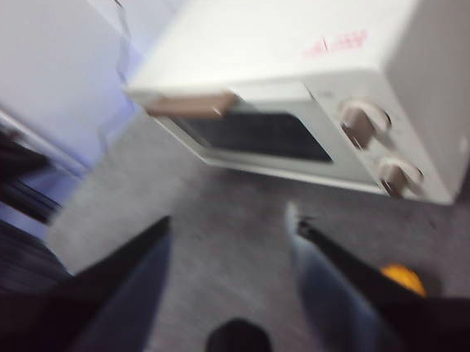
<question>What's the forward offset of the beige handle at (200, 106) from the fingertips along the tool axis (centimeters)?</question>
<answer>About 22.1 cm along the axis.</answer>
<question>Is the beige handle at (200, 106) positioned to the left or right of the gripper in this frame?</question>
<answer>Hmm, left.</answer>
